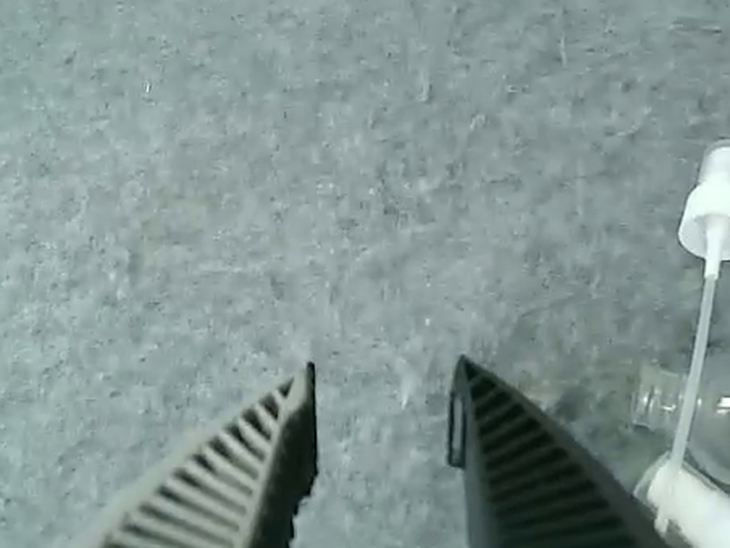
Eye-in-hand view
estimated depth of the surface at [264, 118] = 28.0 centimeters.
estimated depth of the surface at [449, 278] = 24.1 centimeters.
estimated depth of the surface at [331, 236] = 25.5 centimeters.
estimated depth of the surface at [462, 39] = 27.7 centimeters.
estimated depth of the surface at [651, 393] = 21.6 centimeters.
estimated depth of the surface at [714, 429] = 21.0 centimeters.
